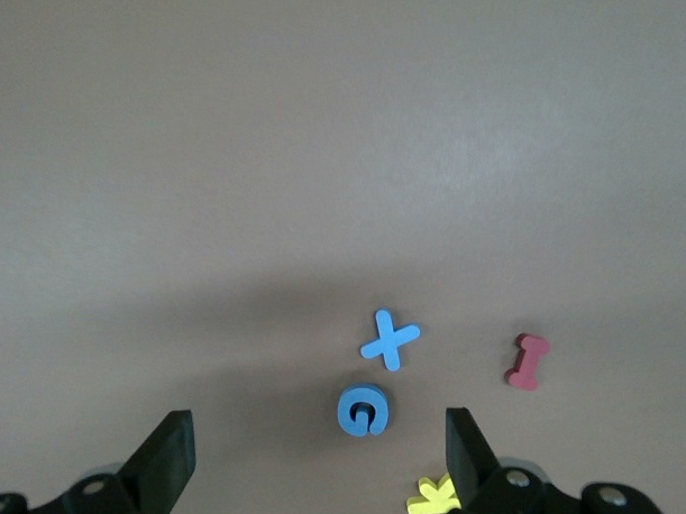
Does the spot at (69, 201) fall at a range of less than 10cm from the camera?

No

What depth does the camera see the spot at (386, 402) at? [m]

0.266m

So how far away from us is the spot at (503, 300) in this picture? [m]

0.262m

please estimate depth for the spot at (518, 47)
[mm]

250mm

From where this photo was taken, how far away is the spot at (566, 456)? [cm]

26.6cm

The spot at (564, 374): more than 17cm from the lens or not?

Yes

